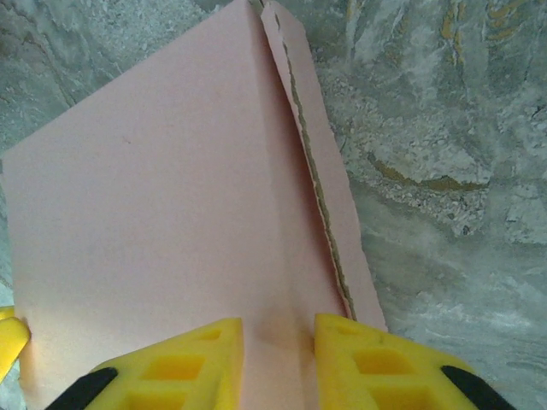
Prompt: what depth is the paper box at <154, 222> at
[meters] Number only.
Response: 0.123

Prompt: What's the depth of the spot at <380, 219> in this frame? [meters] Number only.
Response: 0.129

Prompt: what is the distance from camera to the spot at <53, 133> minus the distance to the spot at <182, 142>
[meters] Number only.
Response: 0.048

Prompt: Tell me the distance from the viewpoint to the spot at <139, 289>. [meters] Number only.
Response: 0.129

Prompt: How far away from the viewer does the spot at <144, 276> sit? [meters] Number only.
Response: 0.127

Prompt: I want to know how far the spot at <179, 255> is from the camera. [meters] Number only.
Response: 0.116

